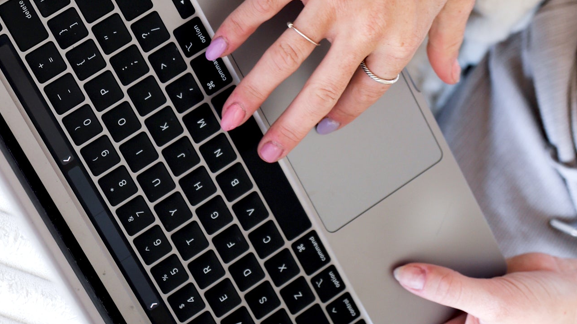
Input: Checking: how far is the laptop near (191, 191) from my camera right now?
Output: 50.8 cm.
Input: What's the 3D distance the laptop keyboard near (175, 182) to the black keyboard key near (270, 181)?
Output: 5.6 cm.
Input: Can you estimate how far the spot at pixel (95, 255) is from the laptop near (191, 191)?
Output: 6.2 cm.
